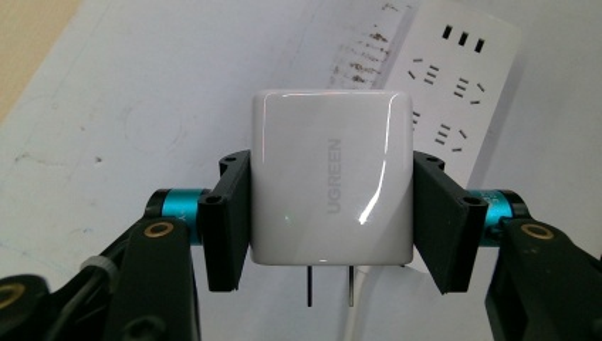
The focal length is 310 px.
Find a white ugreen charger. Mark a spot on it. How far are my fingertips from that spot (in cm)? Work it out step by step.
Where the fingertips would meet: pixel (327, 191), depth ≈ 11.4 cm
White ugreen charger: pixel (331, 152), depth ≈ 7.8 cm
Ahead = object depth - fingertip depth = 7.8 - 11.4 = -3.6 cm
Right of the fingertips ≈ -0.2 cm
Down from the fingertips ≈ -1.2 cm
Distance = √(ahead² + right² + down²) = √((-3.6)² + (-0.2)² + (-1.2)²) = 3.8 cm
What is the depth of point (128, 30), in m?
0.280
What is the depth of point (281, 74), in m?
0.273
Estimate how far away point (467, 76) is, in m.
0.243
